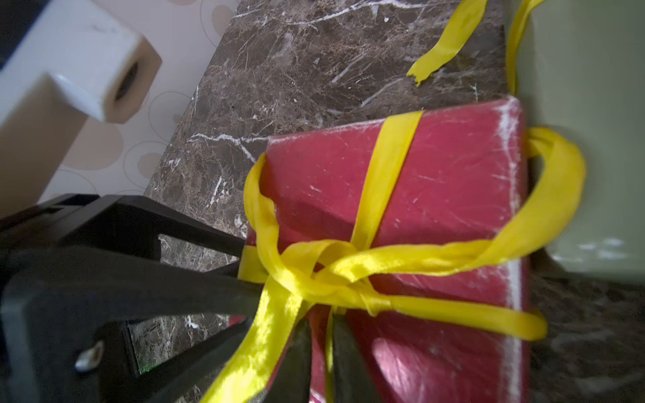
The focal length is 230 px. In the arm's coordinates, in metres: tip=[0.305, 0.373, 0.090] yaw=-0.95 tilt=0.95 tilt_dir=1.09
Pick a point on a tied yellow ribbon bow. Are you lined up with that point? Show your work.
Tied yellow ribbon bow: pixel (296, 288)
Going straight down, the gripper lands at: (321, 328)
Offset right in the picture ≈ 0.000 m
Offset up in the picture ≈ 0.015 m
Picture right, in the arm's axes = (cos(yaw), sin(yaw)) = (cos(-0.95), sin(-0.95)) = (0.582, -0.813)
Picture up, in the arm's axes = (-sin(yaw), cos(yaw)) = (0.813, 0.582)
Move = offset right × picture right + offset up × picture up = 0.000 × (0.582, -0.813) + 0.015 × (0.813, 0.582) = (0.012, 0.009) m
Goal = tip + move = (0.305, 0.373) + (0.012, 0.009) = (0.317, 0.382) m
Distance to move = √(0.012² + 0.009²) = 0.015 m
Lined up (within 0.02 m)? 0.015 < 0.02, so yes
